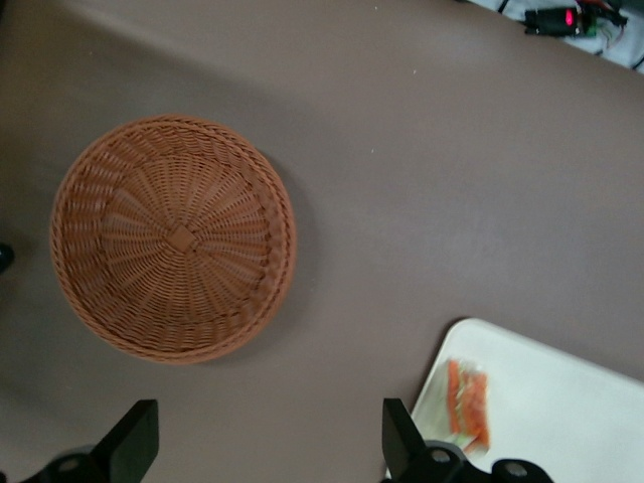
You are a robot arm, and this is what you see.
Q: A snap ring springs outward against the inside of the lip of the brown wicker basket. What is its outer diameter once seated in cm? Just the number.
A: 27.2
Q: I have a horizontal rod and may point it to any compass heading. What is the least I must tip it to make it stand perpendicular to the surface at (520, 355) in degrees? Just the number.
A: 90
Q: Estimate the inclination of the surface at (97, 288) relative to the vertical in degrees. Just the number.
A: 37
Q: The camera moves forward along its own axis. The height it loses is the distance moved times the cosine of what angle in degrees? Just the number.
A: 3
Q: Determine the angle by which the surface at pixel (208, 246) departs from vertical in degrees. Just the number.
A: 87
